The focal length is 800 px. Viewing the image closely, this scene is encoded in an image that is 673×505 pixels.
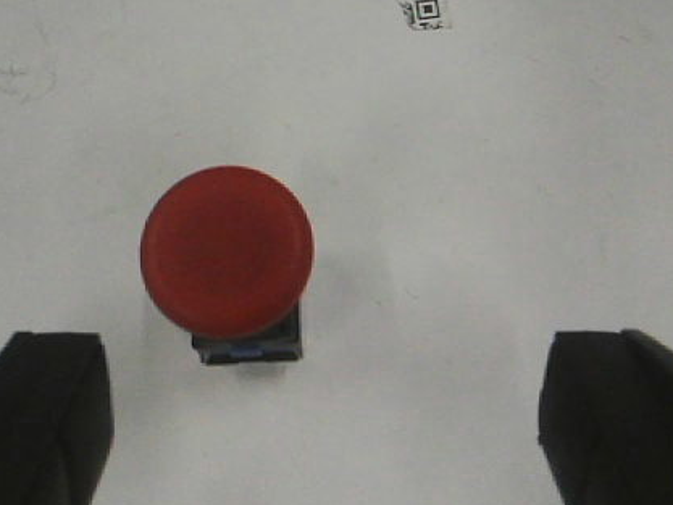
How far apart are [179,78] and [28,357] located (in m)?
0.17

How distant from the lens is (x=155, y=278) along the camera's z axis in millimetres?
158

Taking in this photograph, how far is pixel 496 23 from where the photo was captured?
0.26 metres

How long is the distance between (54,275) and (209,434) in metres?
0.07

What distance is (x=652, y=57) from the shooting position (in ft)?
0.85

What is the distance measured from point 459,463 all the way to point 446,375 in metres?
0.03

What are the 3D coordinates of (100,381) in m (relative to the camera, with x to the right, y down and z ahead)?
(-0.032, 0.017, 0.110)

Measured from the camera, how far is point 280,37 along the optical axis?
10.27 inches

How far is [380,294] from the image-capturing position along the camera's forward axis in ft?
0.83

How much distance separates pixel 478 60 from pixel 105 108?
4.83 inches

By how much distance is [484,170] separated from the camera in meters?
0.25

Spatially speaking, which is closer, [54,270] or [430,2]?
[54,270]

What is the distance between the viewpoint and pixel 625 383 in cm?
10.3

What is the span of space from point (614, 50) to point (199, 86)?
0.14m

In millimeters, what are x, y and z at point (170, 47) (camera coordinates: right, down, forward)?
(-55, -68, 260)

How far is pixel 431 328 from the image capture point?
25.1 centimetres

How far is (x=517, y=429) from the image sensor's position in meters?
0.25

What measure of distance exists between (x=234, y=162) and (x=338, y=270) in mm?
47

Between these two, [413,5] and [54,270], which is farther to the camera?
[413,5]

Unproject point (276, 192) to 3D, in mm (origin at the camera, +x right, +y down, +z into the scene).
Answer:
(-12, -12, 165)
